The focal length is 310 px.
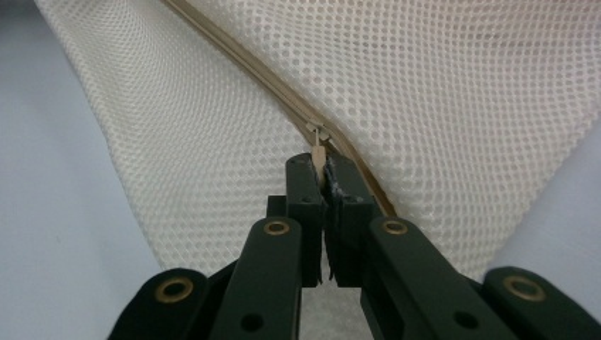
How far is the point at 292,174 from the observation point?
0.087 meters

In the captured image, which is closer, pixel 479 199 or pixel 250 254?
pixel 250 254

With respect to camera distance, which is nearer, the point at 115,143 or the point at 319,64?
the point at 319,64

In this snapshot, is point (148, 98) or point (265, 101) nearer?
point (265, 101)

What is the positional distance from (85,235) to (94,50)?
10.7 centimetres

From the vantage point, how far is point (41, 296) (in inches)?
5.53

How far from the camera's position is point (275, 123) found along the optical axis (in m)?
0.121

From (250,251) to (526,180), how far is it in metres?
0.104

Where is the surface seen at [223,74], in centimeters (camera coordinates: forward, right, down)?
(14.9, -3.7, -4.6)

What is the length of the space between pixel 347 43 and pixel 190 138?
0.280 feet

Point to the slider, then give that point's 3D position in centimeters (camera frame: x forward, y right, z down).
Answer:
[316,132], at (10.2, 0.6, -1.2)

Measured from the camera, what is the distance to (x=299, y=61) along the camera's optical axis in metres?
0.103

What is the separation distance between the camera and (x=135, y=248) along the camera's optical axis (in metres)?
0.145

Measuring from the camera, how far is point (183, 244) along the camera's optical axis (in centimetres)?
12.2

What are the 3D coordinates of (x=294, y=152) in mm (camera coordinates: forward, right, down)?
(113, -2, -6)

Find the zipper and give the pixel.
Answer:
[234,54]

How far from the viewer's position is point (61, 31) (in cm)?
18.2

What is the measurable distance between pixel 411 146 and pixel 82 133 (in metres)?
0.194

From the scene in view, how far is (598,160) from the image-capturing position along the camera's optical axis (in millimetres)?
127
